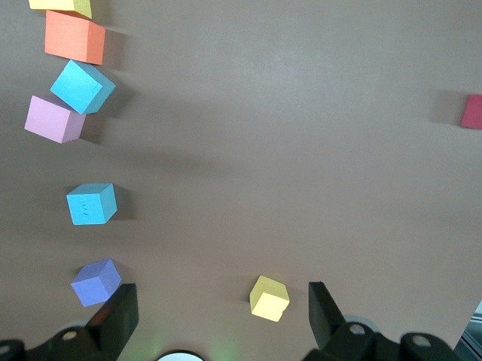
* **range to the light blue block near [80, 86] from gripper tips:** 44 centimeters.
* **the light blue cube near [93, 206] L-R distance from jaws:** 25 centimeters left.
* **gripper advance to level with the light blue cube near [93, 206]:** 36 centimeters.
